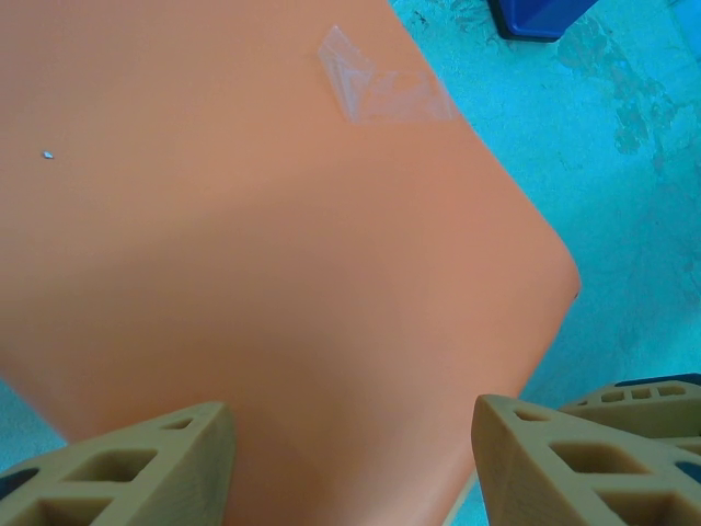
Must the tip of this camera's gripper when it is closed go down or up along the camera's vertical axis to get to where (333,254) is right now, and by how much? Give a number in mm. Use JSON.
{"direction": "up", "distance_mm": 36}

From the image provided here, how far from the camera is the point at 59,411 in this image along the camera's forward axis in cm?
8.5

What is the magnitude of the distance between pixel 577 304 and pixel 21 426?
0.293m

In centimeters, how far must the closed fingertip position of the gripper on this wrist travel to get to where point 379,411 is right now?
2.2

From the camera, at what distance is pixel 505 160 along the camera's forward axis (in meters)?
0.271

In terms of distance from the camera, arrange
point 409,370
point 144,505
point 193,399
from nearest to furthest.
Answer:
point 144,505 < point 193,399 < point 409,370

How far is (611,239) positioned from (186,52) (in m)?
0.310

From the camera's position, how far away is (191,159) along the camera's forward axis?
0.343ft

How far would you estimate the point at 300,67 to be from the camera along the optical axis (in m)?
0.122

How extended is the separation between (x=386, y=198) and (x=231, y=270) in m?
0.050

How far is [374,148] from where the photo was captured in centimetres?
12.8

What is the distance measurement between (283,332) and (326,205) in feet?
0.120

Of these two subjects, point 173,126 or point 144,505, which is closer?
point 144,505

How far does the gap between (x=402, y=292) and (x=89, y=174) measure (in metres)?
0.084

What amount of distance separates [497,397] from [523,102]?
0.260 m

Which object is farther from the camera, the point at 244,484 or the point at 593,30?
the point at 593,30

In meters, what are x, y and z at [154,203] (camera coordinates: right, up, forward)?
(-0.045, 0.013, 0.099)

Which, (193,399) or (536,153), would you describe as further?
(536,153)

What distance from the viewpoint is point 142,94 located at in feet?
0.337

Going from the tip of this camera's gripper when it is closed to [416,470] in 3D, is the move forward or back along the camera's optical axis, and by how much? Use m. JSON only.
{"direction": "forward", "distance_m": 0.022}

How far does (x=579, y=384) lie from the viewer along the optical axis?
0.861 ft

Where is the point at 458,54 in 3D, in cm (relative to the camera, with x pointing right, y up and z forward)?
(7.1, 13.1, 26.9)

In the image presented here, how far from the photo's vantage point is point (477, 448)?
9.2 cm

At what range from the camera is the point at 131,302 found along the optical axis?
0.305 feet

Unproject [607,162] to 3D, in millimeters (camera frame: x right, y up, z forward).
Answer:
(201, 75, 325)

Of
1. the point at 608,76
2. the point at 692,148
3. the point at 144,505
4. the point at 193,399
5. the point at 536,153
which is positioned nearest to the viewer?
the point at 144,505

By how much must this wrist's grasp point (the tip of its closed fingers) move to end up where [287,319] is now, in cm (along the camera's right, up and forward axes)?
(-1.5, 1.9, 1.3)
